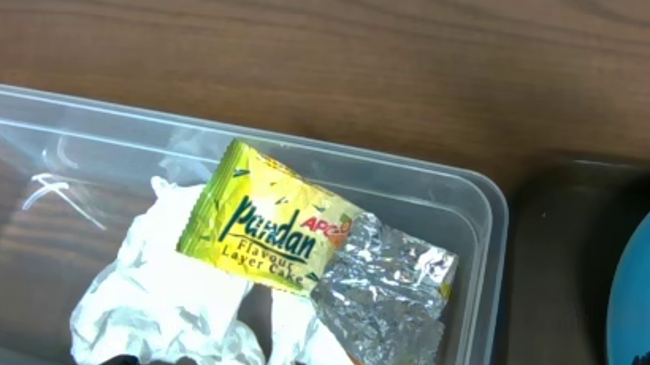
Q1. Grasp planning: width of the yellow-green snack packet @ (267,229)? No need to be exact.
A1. 0.06 m

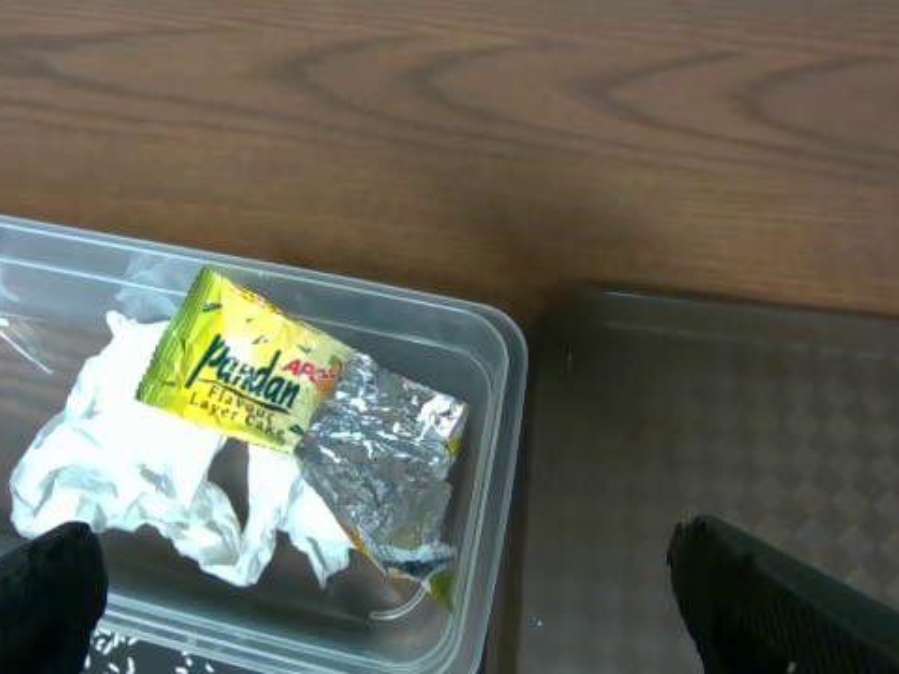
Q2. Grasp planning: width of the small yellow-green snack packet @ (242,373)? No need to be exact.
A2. 0.06 m

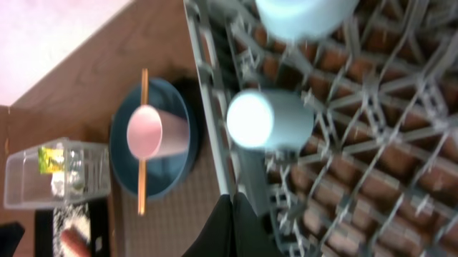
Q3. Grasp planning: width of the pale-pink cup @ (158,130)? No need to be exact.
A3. 0.09 m

